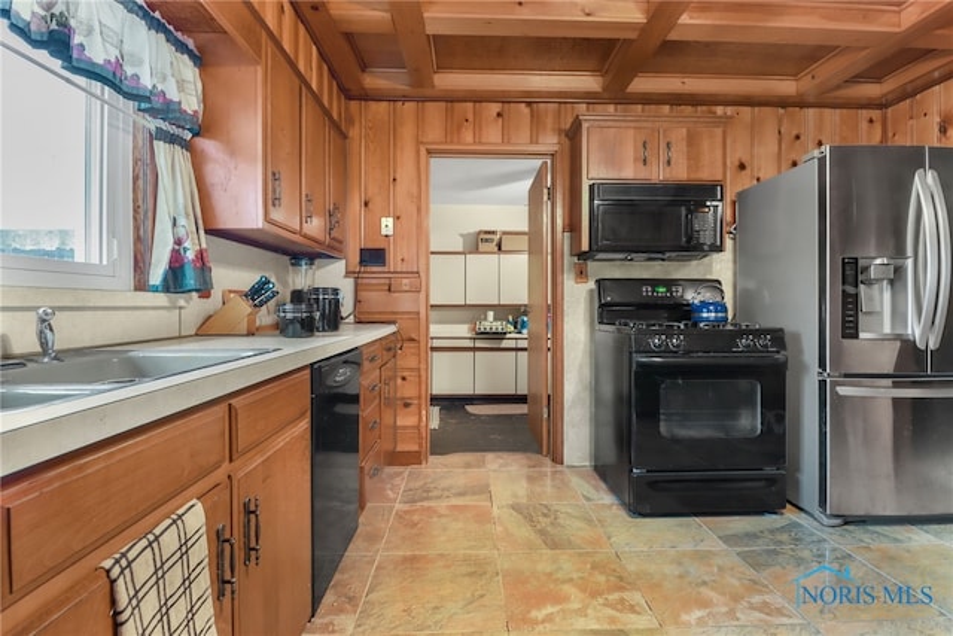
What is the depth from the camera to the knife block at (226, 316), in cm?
177.9
